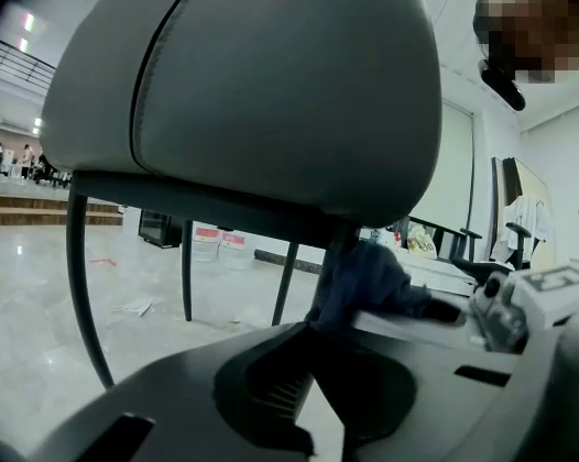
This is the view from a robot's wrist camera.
Between the leg located at [341, 240] and the spot at pixel [433, 180], how much farther out is the latter? (Unit: cm)
136.0cm behind.

Give me the depth of the spot at pixel [255, 328]. (Unit: cm)
55.3cm from the camera.

What distance is the spot at pixel [265, 301] from the camera at? (Unit: cm)
I'd estimate 78.3cm.

What depth would a depth sensor at the camera report for the spot at pixel [228, 263]? (Unit: cm)
I'd say 115.8cm.

